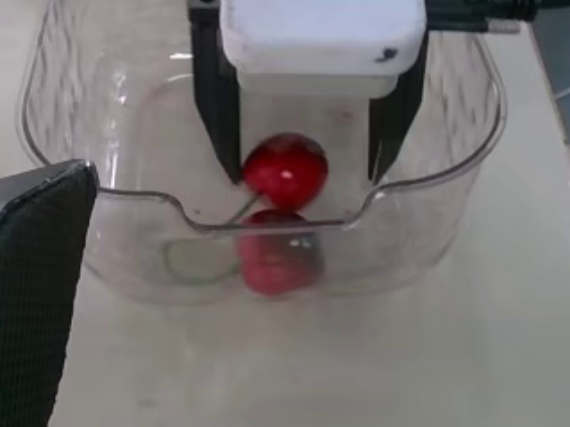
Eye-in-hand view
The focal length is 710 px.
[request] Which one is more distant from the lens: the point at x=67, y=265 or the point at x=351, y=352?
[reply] The point at x=351, y=352.
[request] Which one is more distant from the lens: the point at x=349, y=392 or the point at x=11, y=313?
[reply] The point at x=349, y=392.
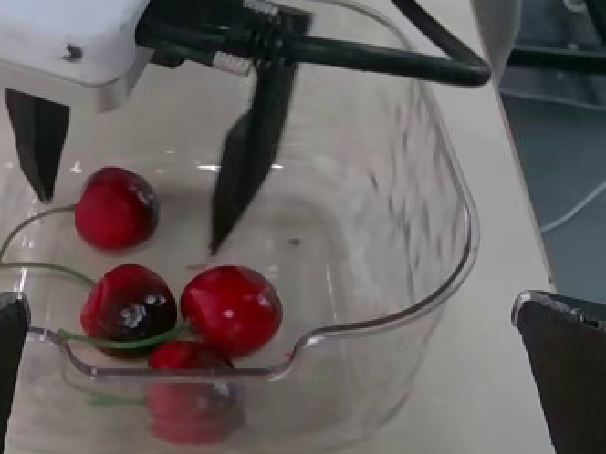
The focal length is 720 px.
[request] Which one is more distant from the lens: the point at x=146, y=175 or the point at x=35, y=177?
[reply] The point at x=146, y=175.
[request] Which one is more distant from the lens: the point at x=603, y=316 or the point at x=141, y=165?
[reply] The point at x=141, y=165.
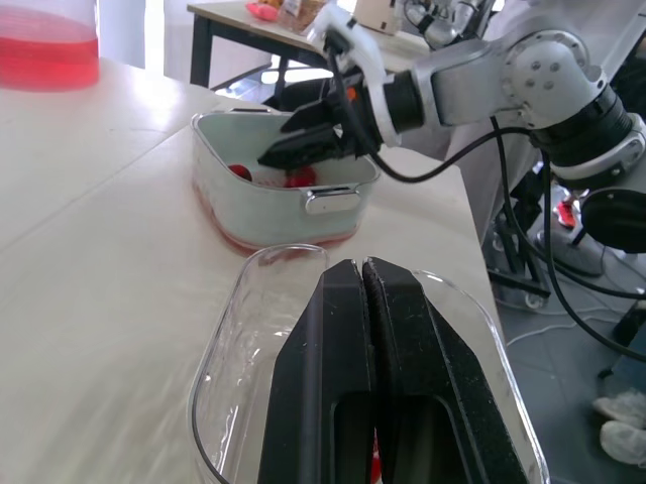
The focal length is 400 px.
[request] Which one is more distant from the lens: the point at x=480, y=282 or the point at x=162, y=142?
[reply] The point at x=162, y=142.
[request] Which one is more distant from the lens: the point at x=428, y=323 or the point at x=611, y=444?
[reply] The point at x=611, y=444.
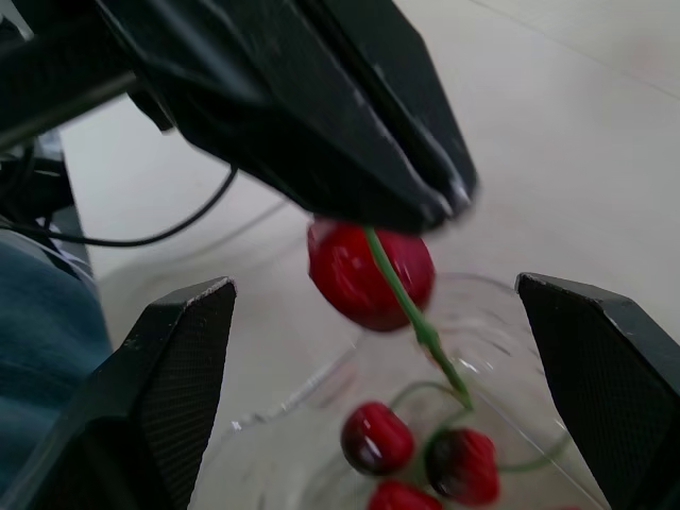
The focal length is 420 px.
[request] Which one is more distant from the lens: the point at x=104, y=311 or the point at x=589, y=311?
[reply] The point at x=104, y=311.
